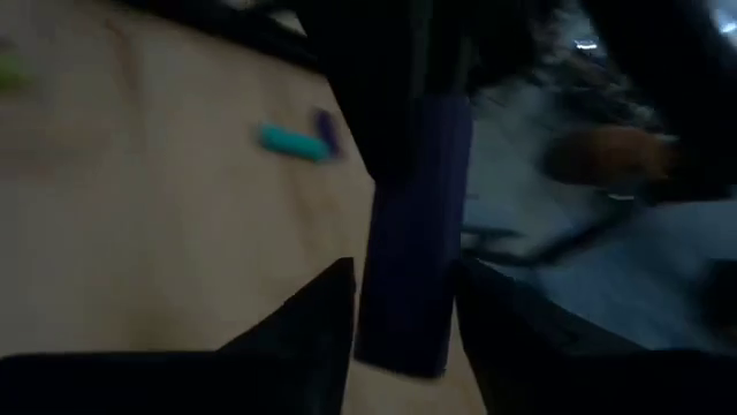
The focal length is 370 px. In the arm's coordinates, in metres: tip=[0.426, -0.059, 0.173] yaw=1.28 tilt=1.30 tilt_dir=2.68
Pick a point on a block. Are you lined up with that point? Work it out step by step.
Block: at (413, 235)
Spot straight below the gripper: (405, 276)
Error right in the picture ≈ -0.006 m (measured in the arm's xy plane; from this camera angle, the point appears right of the landing spot)
Error up in the picture ≈ 0.002 m
Picture right, in the arm's axes = (cos(yaw), sin(yaw)) = (cos(1.28), sin(1.28)) = (0.287, 0.958)
Picture up, in the arm's axes = (-sin(yaw), cos(yaw)) = (-0.958, 0.287)
Move = error right × picture right + error up × picture up = -0.006 × (0.287, 0.958) + 0.002 × (-0.958, 0.287) = (-0.004, -0.005) m
Goal = tip + move = (0.426, -0.059) + (-0.004, -0.005) = (0.422, -0.064) m
Distance to move = √((-0.004)² + (-0.005)²) = 0.006 m
Lined up (within 0.02 m)? 0.006 < 0.02, so yes
